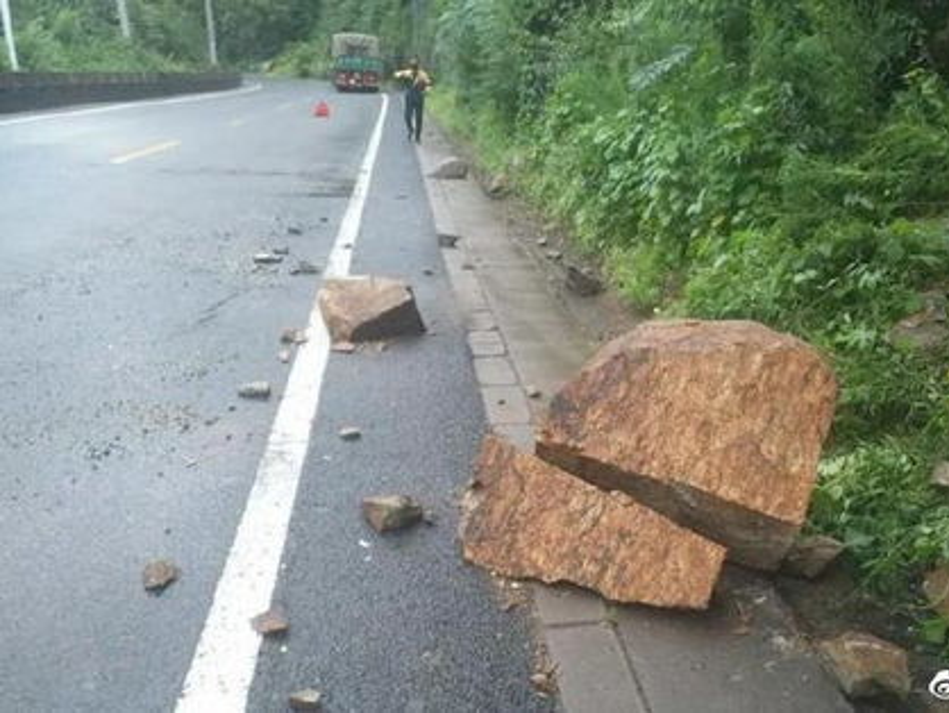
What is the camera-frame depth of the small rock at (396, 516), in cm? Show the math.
Edge pixels: (362, 516), (423, 509)
True size across the line of sight ≈ 24.3 cm
Size in pixels = √((423 − 362)² + (516 − 509)²) = 61 px
Focal length ≈ 960 px
Distance = focal length × true size ÷ size in pixels = 960 × 24.3 ÷ 61 = 382.4 cm
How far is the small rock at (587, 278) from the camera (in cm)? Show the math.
Edge pixels: (565, 283), (604, 283)
True size across the line of sight ≈ 30.0 cm
Size in pixels = 604 − 565 = 39 px
Distance = focal length × true size ÷ size in pixels = 960 × 30.0 ÷ 39 = 738.5 cm
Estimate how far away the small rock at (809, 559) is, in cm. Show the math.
Edge pixels: (791, 575), (830, 537)
True size across the line of sight ≈ 19.9 cm
Size in pixels = √((830 − 791)² + (575 − 537)²) = 54 px
Distance = focal length × true size ÷ size in pixels = 960 × 19.9 ÷ 54 = 353.8 cm
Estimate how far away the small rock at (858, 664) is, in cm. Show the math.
Edge pixels: (821, 658), (909, 658)
True size across the line of sight ≈ 26.8 cm
Size in pixels = 909 − 821 = 88 px
Distance = focal length × true size ÷ size in pixels = 960 × 26.8 ÷ 88 = 292.4 cm
